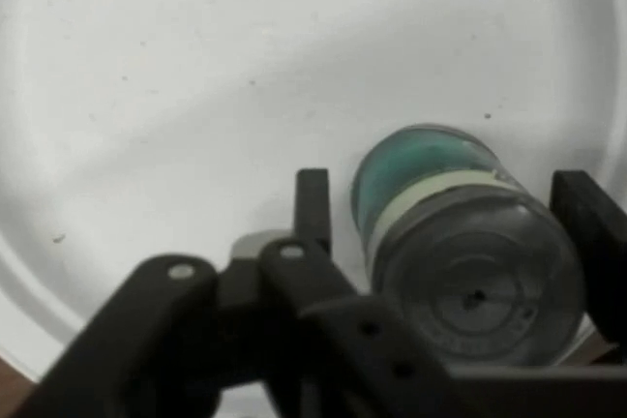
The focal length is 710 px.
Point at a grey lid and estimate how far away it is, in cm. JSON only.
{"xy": [476, 276], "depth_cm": 14.3}
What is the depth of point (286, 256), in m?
0.122
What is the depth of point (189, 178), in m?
0.204
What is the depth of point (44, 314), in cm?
19.6
